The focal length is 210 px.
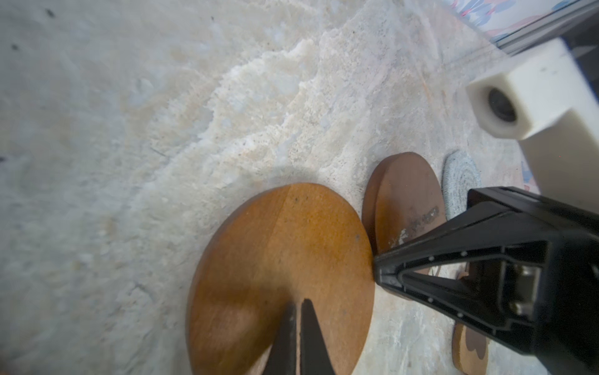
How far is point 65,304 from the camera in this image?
0.067m

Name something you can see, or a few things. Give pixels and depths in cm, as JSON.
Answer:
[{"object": "plain brown disc", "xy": [282, 252], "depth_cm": 9.8}]

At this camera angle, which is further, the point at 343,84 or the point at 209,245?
the point at 343,84

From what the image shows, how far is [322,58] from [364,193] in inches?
3.56

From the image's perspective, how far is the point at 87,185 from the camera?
71mm

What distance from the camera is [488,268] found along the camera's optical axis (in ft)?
0.391

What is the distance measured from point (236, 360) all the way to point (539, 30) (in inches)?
28.20

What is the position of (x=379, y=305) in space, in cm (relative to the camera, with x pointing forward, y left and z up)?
(15.5, -6.3, -7.8)

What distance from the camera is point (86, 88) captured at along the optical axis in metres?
0.073

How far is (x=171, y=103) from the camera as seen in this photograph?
87 mm

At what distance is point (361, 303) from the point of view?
128mm

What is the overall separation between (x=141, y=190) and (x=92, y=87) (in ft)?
0.120

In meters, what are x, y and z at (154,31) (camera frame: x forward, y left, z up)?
(0.085, 0.057, 0.061)

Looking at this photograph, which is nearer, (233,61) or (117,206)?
(117,206)

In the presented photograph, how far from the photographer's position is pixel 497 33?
43.8 cm

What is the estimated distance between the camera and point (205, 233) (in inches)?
3.58

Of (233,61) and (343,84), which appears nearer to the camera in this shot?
(233,61)

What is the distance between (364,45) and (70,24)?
0.553 feet
